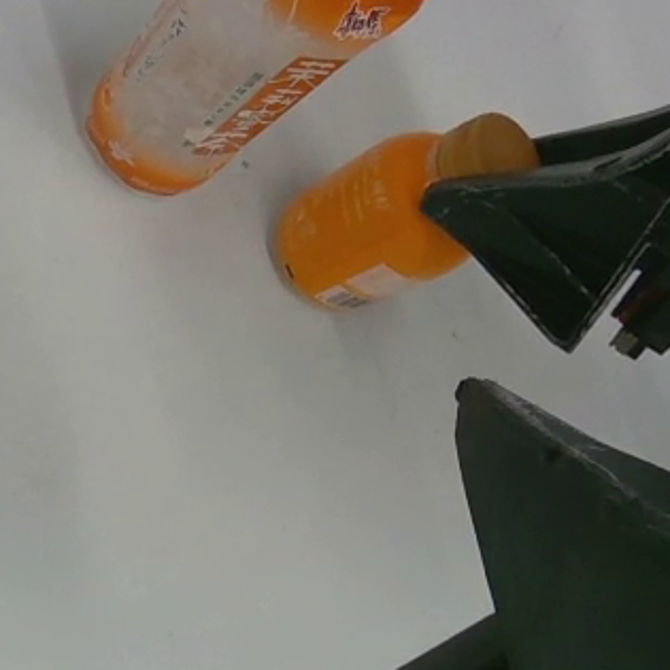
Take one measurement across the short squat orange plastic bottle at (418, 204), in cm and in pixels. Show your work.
Real span: about 12.4 cm
Edge pixels: (292, 286), (525, 135)
Span in the image = sqrt((525 - 292)^2 + (286 - 135)^2) = 278 px
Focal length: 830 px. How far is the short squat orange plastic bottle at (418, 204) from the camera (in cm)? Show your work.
Distance from the camera = focal length * real span / span in the image = 830 * 12.4 / 278 = 37.0 cm
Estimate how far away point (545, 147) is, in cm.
33.0
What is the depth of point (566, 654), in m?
0.102
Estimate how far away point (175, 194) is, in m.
0.388
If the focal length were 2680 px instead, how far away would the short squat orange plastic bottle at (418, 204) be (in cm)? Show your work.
Distance from the camera = focal length * real span / span in the image = 2680 * 12.4 / 278 = 119.5 cm
